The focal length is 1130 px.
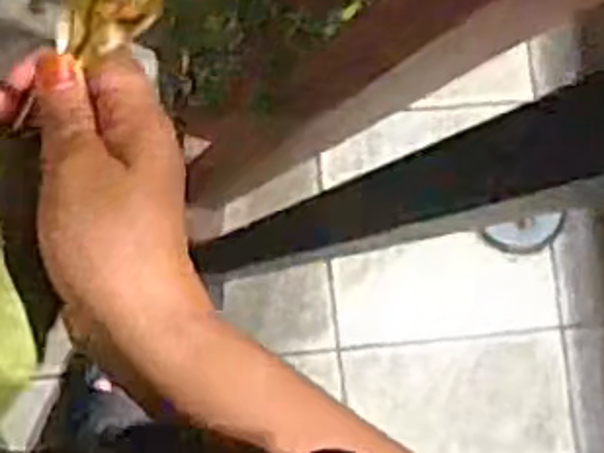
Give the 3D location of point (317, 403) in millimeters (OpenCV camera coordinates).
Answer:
(5, 63, 406)

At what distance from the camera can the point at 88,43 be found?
420 mm

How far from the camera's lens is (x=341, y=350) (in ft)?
4.589

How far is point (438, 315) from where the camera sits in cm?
140.2

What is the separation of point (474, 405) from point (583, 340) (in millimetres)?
164

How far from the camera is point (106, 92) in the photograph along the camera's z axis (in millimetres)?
416

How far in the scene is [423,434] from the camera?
139.3 centimetres

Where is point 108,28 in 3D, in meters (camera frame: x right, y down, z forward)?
(-0.072, -0.075, 0.417)

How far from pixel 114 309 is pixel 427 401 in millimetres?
1055

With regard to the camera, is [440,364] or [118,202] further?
[440,364]

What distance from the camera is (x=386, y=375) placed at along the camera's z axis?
4.580 feet

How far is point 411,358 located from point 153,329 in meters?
1.039

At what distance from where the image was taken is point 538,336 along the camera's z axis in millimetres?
1441

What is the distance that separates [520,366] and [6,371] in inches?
43.41

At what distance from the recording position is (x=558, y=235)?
1450 mm

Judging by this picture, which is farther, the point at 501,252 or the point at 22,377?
the point at 501,252

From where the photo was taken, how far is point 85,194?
1.291 ft

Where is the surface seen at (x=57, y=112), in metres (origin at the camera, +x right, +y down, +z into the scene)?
(-0.089, -0.042, 0.407)

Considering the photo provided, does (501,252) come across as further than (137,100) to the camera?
Yes

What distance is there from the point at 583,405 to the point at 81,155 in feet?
3.831

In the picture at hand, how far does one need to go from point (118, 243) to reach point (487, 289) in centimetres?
107.0
